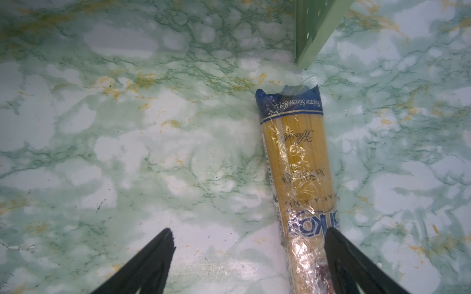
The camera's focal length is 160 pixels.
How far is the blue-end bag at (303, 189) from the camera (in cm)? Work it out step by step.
True span ≈ 5.8 cm
Edges: (274, 195), (332, 185)
Span in the image = √((332 - 274)² + (195 - 185)²) = 59 px
Distance = focal length · true span / span in the image = 160 · 5.8 / 59 = 15.7 cm
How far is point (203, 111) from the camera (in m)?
0.193
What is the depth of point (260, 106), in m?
0.167
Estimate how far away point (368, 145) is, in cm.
20.0
